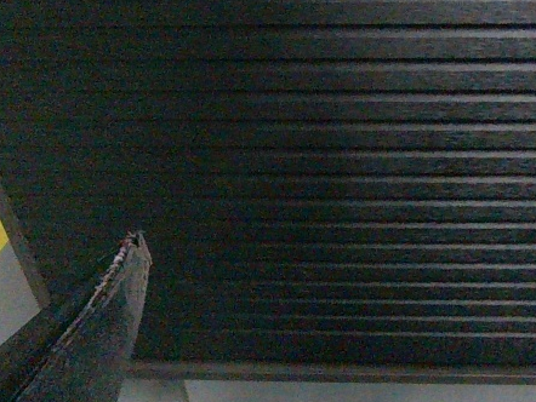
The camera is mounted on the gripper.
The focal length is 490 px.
Straight-line range from the fingertips to the ribbed checkout at pixel (313, 78): 24 centimeters.
